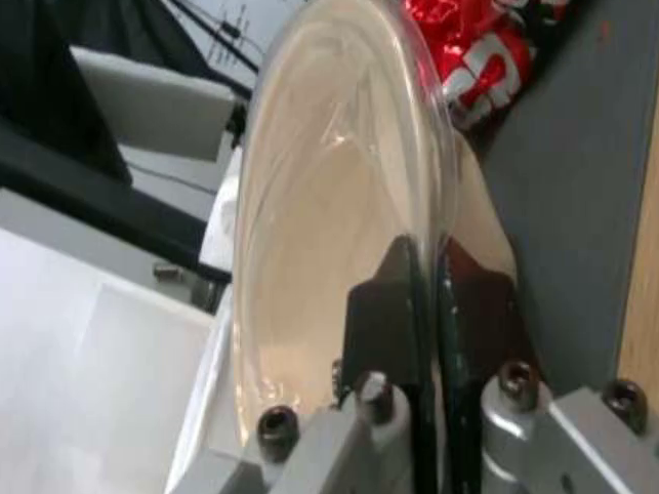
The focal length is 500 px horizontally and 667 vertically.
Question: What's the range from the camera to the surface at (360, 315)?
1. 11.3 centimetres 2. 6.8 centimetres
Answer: 1

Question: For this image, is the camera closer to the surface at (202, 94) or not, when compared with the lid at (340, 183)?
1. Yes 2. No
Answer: 2

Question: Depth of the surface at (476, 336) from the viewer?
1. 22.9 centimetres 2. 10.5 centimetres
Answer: 2

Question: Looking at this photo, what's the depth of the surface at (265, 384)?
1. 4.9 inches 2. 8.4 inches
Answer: 2

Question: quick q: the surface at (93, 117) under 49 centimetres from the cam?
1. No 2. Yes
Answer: 1

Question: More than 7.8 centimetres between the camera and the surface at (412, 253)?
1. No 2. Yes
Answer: 2

